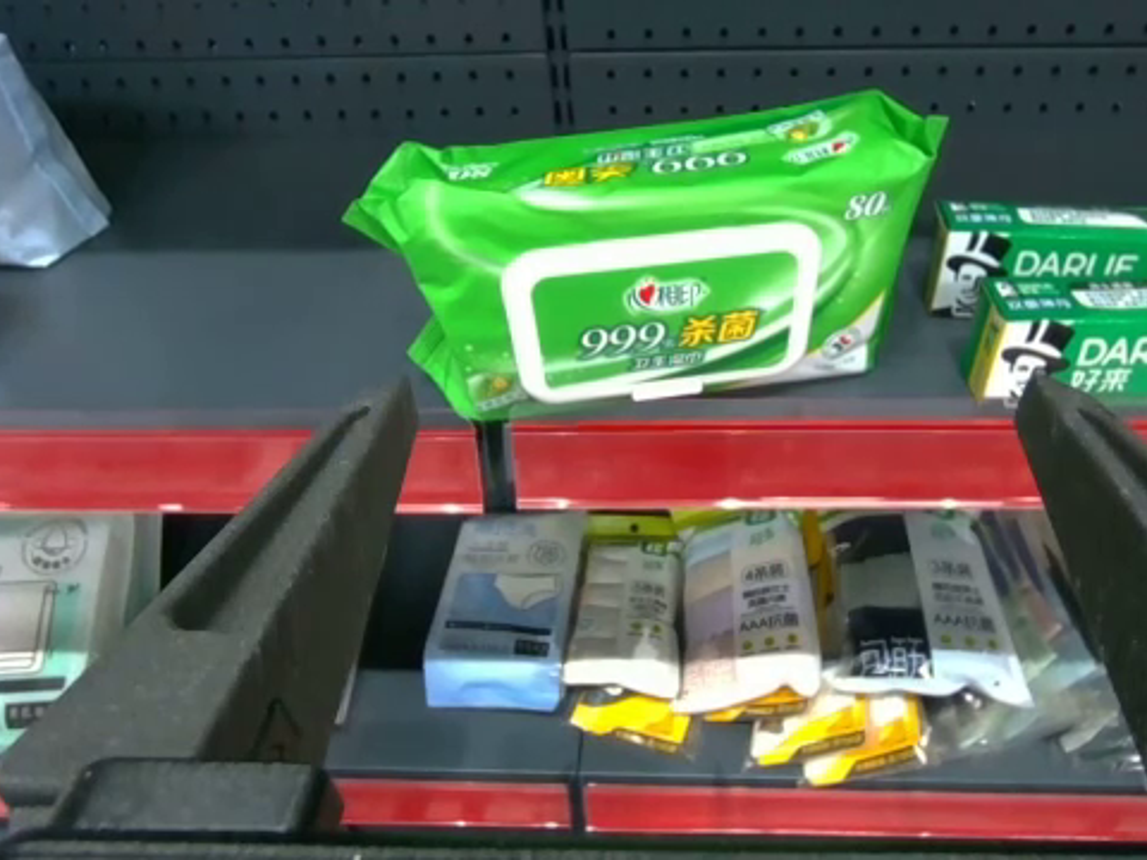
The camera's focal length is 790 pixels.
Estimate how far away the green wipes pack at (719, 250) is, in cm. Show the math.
Actual size: about 18.7 cm
Edges: (422, 284), (906, 229)
Size in the image = sqrt((906 - 422)^2 + (284 - 229)^2) = 487 px
Distance = focal length * actual size / size in the image = 790 * 18.7 / 487 = 30.3 cm
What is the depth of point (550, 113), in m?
0.551
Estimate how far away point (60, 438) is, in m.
0.355
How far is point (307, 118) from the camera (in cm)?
55.4
